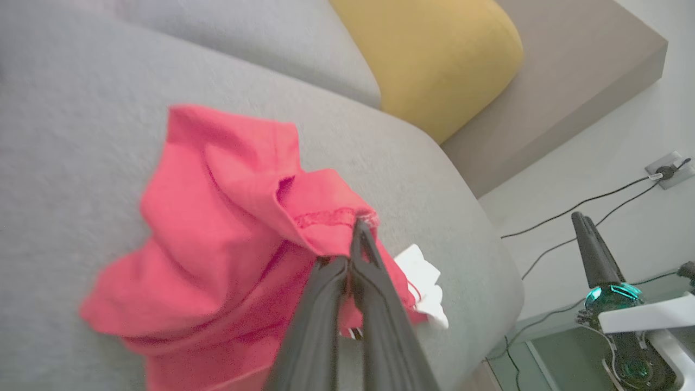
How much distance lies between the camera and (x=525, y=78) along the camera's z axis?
81.2 centimetres

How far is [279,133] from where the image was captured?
18.7 cm

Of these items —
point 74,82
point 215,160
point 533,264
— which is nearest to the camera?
point 215,160

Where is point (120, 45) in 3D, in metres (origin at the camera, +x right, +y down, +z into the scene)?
(-0.221, -0.159, 0.246)

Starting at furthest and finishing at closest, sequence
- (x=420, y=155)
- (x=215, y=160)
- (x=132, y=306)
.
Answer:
(x=420, y=155) → (x=215, y=160) → (x=132, y=306)

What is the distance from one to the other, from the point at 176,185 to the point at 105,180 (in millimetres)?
59

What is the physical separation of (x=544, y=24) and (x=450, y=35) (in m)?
0.36

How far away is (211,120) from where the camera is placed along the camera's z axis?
177 mm

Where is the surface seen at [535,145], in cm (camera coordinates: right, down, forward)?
(60.3, -20.1, 84.0)

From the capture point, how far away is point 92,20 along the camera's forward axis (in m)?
0.24

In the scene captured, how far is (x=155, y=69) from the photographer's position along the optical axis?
25.3cm

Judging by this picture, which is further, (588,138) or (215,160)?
(588,138)

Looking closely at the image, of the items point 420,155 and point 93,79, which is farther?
point 420,155

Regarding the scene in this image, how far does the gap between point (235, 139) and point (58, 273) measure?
123mm

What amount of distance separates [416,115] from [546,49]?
0.44m

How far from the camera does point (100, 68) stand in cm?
21.6

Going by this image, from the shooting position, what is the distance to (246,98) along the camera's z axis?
0.31 meters

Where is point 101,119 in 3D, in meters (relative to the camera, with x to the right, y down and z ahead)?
(-0.186, -0.067, 0.193)

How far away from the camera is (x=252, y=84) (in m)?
0.34

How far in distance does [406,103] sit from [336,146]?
51.0 cm

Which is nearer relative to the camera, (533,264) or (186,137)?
(186,137)

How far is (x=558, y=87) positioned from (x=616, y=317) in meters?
0.78

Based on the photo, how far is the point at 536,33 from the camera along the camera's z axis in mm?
790
